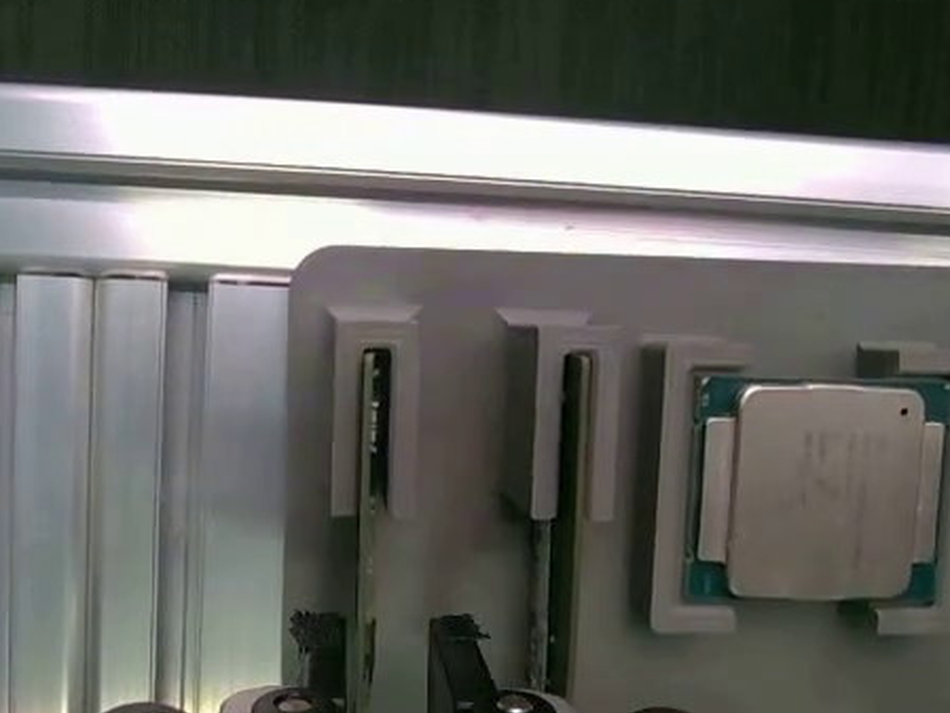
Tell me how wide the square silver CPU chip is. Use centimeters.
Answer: 3.8 cm
